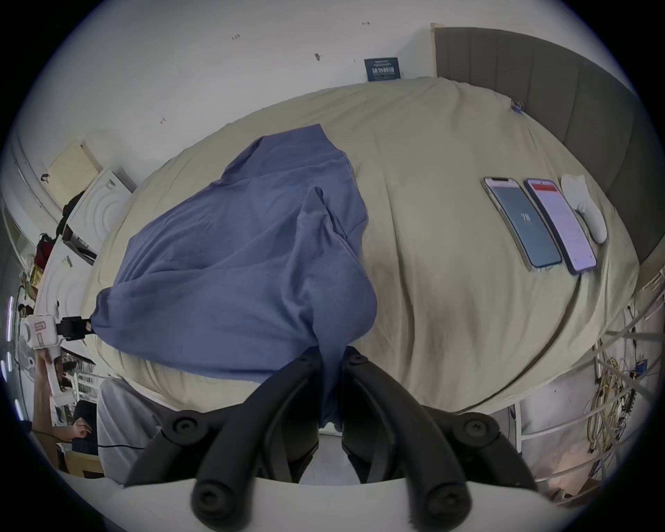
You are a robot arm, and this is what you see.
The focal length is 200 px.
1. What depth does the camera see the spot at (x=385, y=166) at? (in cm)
about 24.7 cm
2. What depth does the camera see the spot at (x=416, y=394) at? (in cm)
about 12.1 cm
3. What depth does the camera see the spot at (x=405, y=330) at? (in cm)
about 14.7 cm
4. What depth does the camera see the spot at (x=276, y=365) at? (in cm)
about 15.2 cm
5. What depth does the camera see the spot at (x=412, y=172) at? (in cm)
about 23.2 cm
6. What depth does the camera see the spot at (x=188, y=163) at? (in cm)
about 53.6 cm
